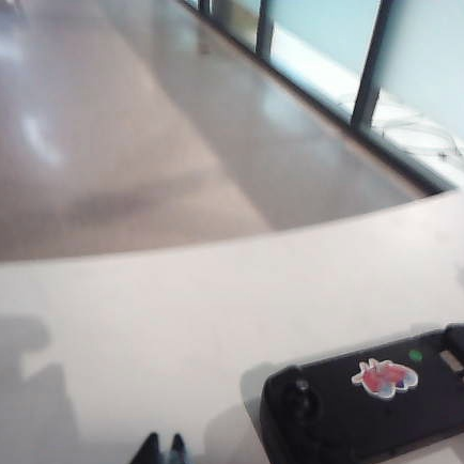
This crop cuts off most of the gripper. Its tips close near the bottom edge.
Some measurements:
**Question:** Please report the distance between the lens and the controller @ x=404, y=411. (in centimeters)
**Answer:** 35

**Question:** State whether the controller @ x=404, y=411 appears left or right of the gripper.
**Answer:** right

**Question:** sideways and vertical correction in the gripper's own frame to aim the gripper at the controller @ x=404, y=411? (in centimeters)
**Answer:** 15 to the right, 18 down

